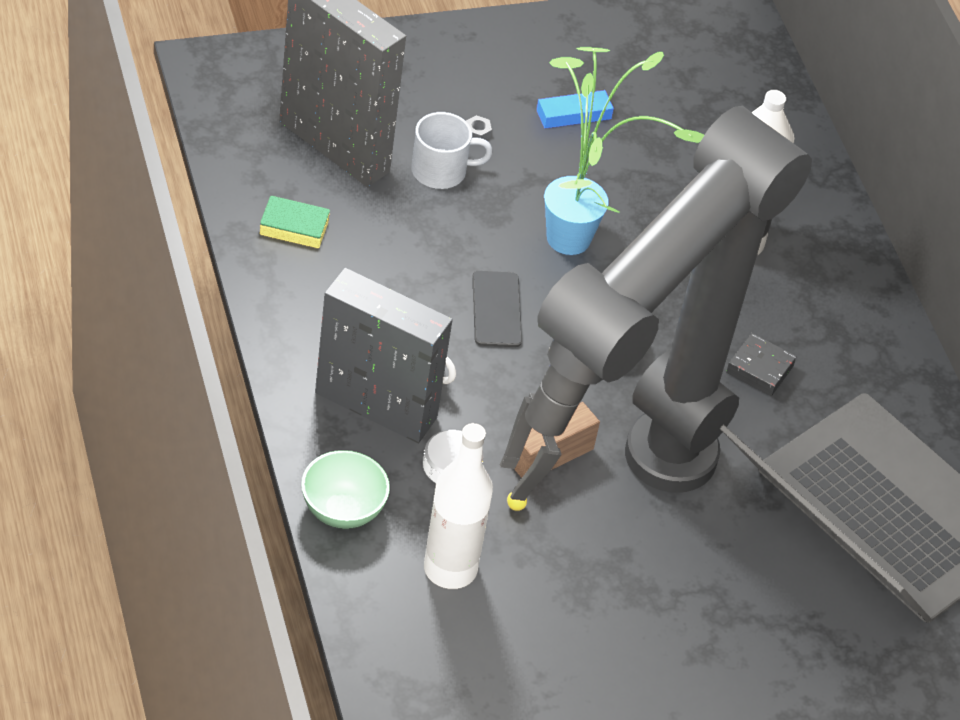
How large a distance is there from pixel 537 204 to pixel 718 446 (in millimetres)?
555

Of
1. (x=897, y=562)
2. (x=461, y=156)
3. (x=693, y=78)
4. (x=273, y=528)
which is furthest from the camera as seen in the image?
(x=273, y=528)

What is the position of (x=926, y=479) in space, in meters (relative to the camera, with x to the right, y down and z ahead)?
(0.655, 0.175, 3.879)

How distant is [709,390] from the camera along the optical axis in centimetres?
370.0

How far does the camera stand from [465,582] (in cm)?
367.2

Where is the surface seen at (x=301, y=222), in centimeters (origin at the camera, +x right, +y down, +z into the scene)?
(-27.4, -21.1, 405.2)

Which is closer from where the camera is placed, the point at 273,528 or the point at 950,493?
the point at 950,493

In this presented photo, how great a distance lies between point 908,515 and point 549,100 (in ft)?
3.088

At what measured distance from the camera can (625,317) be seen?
3256 millimetres

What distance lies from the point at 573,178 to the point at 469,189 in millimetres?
182

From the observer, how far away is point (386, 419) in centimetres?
383.1

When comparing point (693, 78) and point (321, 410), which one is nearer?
point (321, 410)

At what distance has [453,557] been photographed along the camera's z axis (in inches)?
142.43

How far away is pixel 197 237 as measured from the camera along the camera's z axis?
524.0 cm

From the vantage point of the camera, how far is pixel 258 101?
13.945 ft

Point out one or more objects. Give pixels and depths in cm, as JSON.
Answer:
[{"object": "bottle", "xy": [459, 515], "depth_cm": 354.5}, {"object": "sponge", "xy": [294, 221], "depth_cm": 405.2}]

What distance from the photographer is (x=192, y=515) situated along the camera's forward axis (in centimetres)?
363.3

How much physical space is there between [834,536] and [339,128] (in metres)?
1.021
